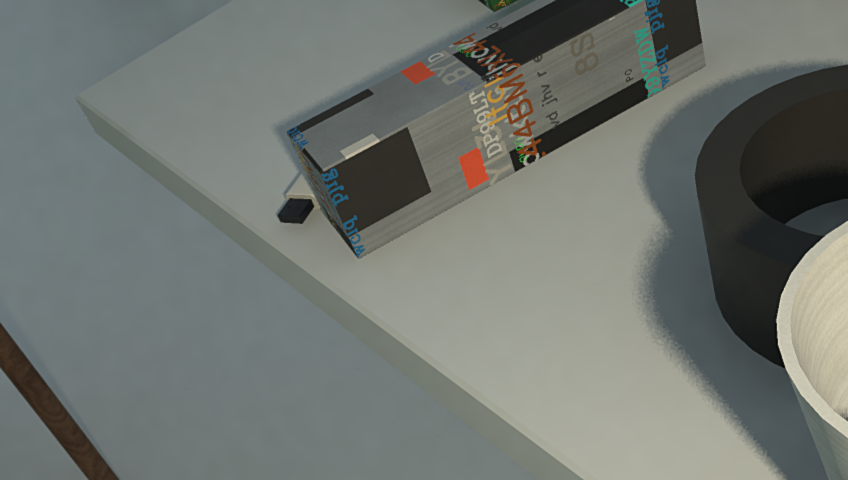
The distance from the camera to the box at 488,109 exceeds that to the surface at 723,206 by 4.1 inches.
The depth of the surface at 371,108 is 17.6 inches.
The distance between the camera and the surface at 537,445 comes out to 13.9 inches.
